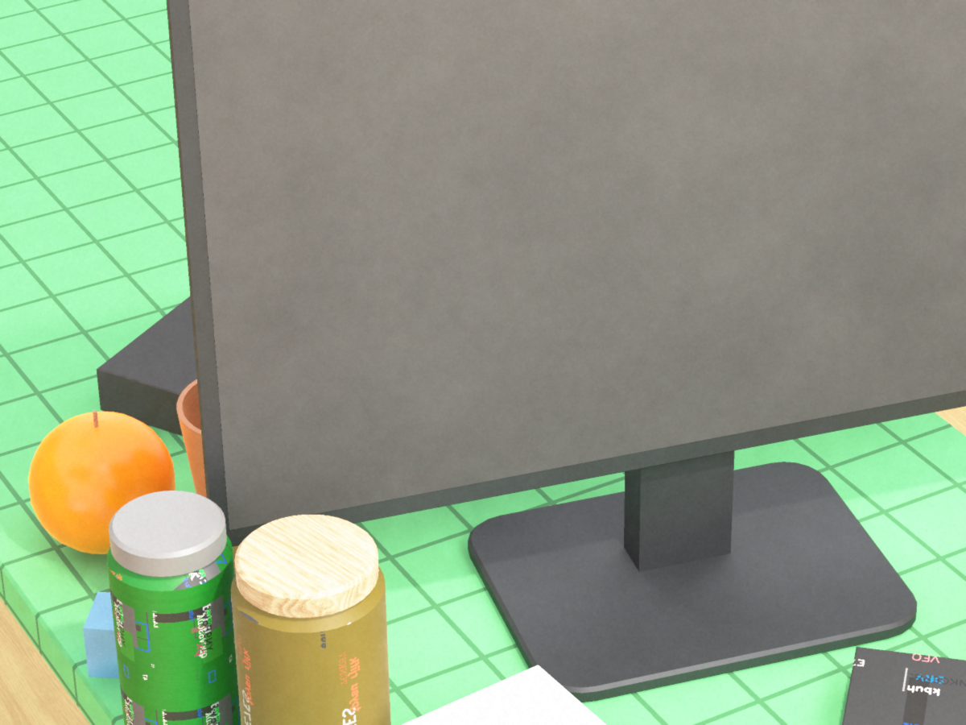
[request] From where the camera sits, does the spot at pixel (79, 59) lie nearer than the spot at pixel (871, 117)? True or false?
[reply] False
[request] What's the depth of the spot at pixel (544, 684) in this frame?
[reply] The depth at the spot at pixel (544, 684) is 4.7 feet.
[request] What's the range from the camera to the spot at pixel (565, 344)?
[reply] The depth at the spot at pixel (565, 344) is 4.8 feet.
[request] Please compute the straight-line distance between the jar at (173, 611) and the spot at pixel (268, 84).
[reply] The distance from the jar at (173, 611) to the spot at pixel (268, 84) is 0.9 feet.
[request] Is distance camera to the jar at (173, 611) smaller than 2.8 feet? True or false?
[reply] False
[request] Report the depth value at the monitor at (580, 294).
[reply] The monitor at (580, 294) lies at roughly 4.7 feet from the camera.
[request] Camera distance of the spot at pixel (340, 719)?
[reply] Measured from the camera, the spot at pixel (340, 719) is 4.6 feet away.
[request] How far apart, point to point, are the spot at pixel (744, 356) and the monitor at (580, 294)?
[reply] The Euclidean distance from the spot at pixel (744, 356) to the monitor at (580, 294) measures 0.4 feet.
